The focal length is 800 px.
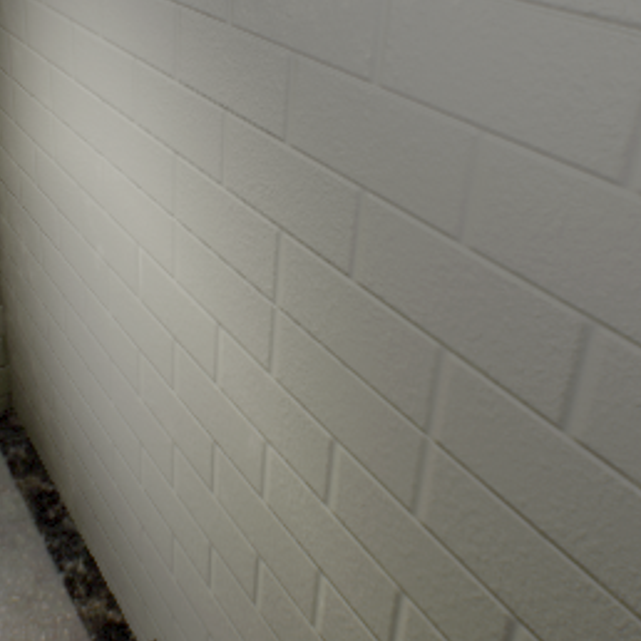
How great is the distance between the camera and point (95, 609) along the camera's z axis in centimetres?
302

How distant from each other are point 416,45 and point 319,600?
1.16 meters

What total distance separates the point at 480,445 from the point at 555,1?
24.4 inches

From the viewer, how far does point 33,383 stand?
10.9ft

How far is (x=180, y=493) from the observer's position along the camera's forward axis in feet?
7.33

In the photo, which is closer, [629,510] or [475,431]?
[629,510]

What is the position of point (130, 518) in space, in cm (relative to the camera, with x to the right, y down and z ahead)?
(-63, 61, 266)

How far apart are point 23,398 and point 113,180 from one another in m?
1.85

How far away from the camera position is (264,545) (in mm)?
1890

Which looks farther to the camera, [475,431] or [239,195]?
[239,195]

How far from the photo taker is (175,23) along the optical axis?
1537 mm

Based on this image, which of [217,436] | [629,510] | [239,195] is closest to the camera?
[629,510]

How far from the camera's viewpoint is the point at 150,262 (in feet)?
6.49

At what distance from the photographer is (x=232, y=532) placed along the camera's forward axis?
2019 millimetres

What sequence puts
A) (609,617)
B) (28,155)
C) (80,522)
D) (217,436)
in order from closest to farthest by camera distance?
(609,617) < (217,436) < (28,155) < (80,522)

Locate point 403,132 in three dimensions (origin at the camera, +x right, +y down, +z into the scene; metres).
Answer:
(0.11, -0.27, 1.13)

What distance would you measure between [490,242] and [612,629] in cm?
49

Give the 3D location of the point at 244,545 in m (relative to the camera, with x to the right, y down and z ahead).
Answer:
(-0.19, 0.50, 1.98)

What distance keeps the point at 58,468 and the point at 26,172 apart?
128cm

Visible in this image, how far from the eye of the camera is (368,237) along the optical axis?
49.7 inches

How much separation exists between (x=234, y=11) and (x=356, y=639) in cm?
120

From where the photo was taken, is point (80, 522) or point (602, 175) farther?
point (80, 522)

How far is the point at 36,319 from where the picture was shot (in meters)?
3.03
